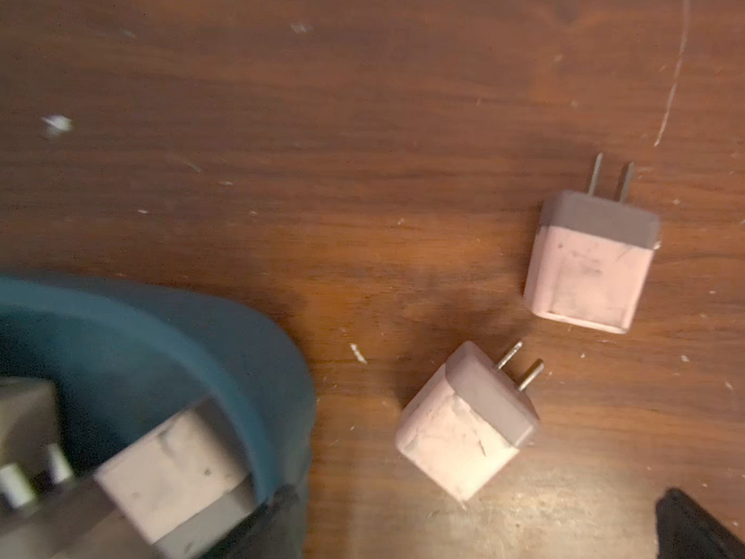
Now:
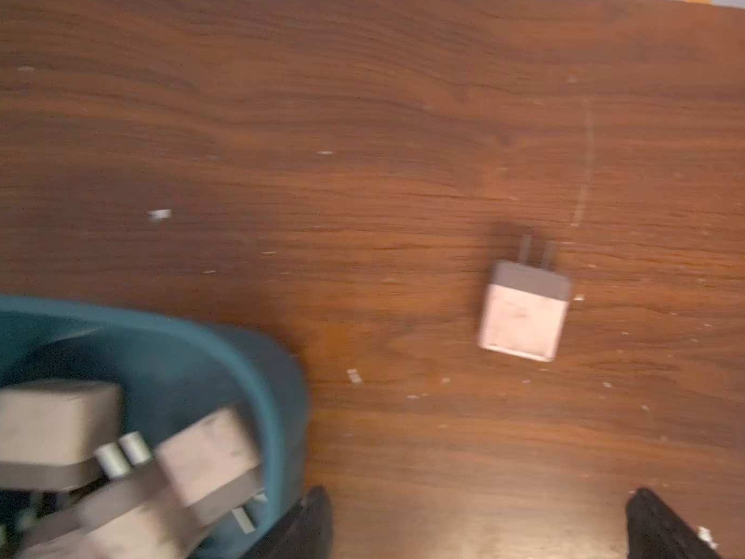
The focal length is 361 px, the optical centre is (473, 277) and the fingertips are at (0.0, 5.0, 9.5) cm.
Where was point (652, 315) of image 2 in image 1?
out of view
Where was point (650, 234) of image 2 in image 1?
out of view
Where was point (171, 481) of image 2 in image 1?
[123, 513]
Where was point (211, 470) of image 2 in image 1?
[176, 495]
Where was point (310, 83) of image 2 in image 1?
out of view
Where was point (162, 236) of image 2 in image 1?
[66, 158]
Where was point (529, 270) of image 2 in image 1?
[607, 206]
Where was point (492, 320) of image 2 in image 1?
[551, 278]
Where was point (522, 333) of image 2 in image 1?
[592, 296]
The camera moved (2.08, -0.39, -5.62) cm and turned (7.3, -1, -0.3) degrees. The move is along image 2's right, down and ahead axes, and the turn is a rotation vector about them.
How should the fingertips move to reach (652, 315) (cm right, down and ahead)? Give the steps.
In image 1: out of view, so can't triangulate
Estimated depth ≈ 21.7 cm
Right of the camera = (x - centre x) * depth / focal length = (652 - 473) * 21.7 / 361 = 10.8 cm
Down from the camera = (y - centre y) * depth / focal length = (315 - 277) * 21.7 / 361 = 2.3 cm
From the fingertips = (right, down, depth) - fingertips = (10.8, 2.3, 21.7) - (0.0, 5.0, 9.5) = (10.8, -2.7, 12.2) cm
Between the fingers? no
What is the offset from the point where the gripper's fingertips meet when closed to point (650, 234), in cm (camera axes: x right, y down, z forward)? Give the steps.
In image 1: out of view, so can't triangulate
Estimated depth ≈ 21.7 cm
Right of the camera ≈ 10.6 cm
Down from the camera ≈ -2.4 cm
From the fingertips = (right, down, depth) - fingertips = (10.6, -2.4, 21.7) - (0.0, 5.0, 9.5) = (10.6, -7.4, 12.2) cm
Between the fingers? no
